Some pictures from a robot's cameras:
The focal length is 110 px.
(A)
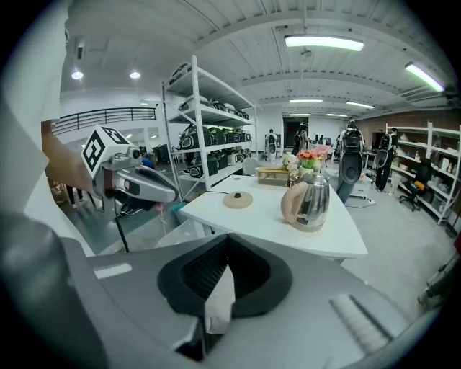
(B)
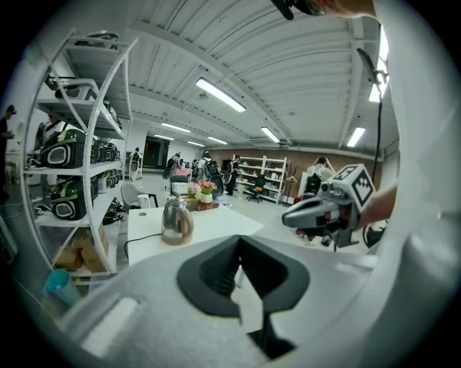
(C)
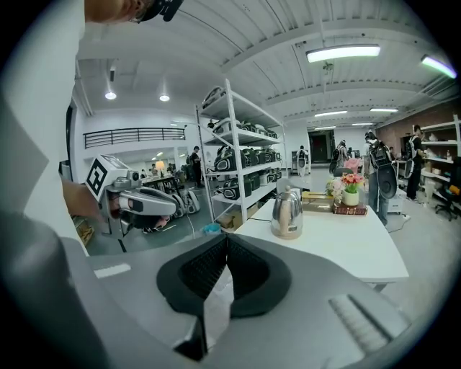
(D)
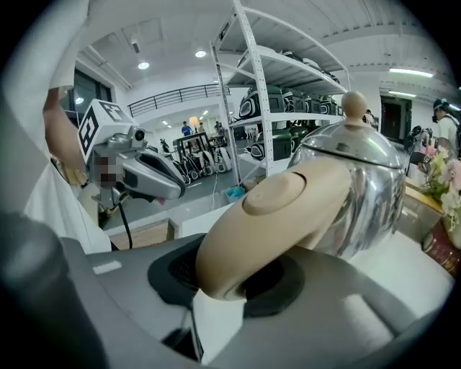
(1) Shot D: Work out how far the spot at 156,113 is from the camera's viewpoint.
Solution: 489.5 cm
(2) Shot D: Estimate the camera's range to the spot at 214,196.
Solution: 130.8 cm
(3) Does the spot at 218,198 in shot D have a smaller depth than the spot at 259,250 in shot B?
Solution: no
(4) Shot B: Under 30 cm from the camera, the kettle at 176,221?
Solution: no
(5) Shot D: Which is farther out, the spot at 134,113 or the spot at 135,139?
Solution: the spot at 134,113
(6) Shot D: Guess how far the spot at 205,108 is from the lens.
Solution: 561.3 cm
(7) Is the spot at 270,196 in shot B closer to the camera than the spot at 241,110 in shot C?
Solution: no
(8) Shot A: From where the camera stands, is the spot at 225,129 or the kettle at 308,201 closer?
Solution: the kettle at 308,201
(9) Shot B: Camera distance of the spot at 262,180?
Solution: 466.0 cm
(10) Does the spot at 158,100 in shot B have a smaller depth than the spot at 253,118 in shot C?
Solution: no
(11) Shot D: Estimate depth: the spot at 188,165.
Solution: 170.9 cm
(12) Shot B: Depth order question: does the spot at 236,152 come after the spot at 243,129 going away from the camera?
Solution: yes
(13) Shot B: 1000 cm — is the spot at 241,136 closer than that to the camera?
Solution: yes
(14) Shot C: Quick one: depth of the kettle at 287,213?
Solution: 42.6 cm
